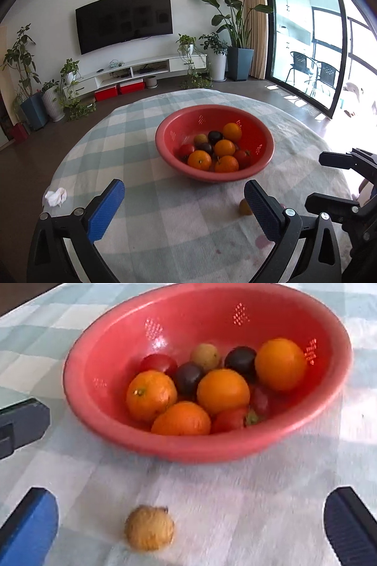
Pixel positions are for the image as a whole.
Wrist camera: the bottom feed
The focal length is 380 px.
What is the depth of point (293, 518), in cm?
20.4
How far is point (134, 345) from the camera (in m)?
0.315
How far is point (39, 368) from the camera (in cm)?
35.9
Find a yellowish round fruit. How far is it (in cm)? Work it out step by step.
Location: (148, 527)
Opposite edges: (124, 527), (175, 530)
Size in the image = √((175 - 124)² + (530 - 527)²) = 51 px
Actual size ≈ 2.8 cm
Depth = focal length · actual size / size in the image = 380 · 2.8 / 51 = 20.9 cm
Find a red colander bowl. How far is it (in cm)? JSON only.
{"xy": [89, 362], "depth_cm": 26.7}
